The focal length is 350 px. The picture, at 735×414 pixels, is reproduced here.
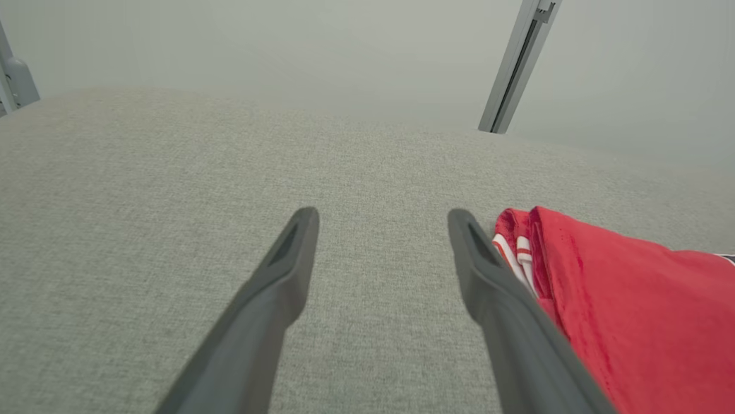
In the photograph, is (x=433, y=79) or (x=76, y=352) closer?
(x=76, y=352)

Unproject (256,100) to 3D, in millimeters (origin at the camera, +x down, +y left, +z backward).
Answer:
(-124, 129, -407)

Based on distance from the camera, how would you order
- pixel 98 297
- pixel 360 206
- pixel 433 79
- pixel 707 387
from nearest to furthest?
pixel 707 387 → pixel 98 297 → pixel 360 206 → pixel 433 79

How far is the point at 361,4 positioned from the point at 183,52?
361 millimetres

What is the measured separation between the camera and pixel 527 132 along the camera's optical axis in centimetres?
73.1

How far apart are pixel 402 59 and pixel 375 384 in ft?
2.020

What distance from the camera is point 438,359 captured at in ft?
0.579

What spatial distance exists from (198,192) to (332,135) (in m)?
0.142

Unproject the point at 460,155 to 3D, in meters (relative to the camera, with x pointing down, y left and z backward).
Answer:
(-0.053, -0.096, -0.347)

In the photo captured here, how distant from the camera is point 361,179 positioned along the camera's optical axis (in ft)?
0.952

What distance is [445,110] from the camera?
2.343 ft

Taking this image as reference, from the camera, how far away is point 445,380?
16.9 cm

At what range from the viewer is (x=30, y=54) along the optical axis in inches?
28.02

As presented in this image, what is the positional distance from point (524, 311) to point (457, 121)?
27.87 inches

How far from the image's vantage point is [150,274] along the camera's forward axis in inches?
7.78

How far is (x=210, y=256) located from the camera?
0.689ft

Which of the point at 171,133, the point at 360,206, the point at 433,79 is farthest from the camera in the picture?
the point at 433,79

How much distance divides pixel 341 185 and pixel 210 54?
0.561 meters

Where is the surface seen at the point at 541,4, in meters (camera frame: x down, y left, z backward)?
(-0.364, -0.311, -0.577)

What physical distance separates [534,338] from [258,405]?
0.054 m

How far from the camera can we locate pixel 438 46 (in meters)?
0.633

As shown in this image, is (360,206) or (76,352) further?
(360,206)

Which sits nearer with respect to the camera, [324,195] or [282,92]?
[324,195]
